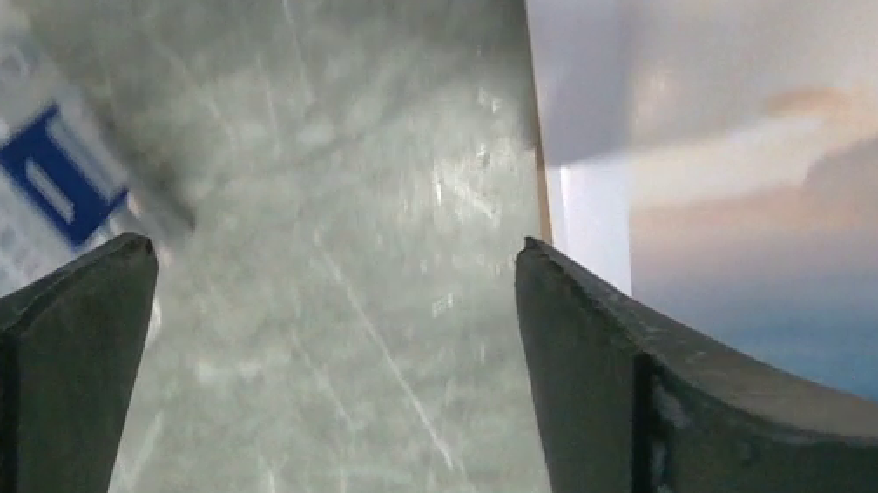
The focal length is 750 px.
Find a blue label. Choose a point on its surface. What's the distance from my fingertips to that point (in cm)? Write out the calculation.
Where the fingertips would meet: at (331, 250), depth ~ 14.9 cm
Blue label: at (58, 187), depth ~ 15.4 cm
Forward = object depth - fingertip depth = 15.4 - 14.9 = 0.5 cm
Right of the fingertips ~ -5.6 cm
Down from the fingertips ~ -1.2 cm
Straight-line distance = sqrt(forward**2 + right**2 + down**2) = sqrt(0.5**2 + (-5.6)**2 + (-1.2)**2) = 5.7 cm
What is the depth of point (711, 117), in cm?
15.8
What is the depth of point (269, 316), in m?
0.210
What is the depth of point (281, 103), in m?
0.177
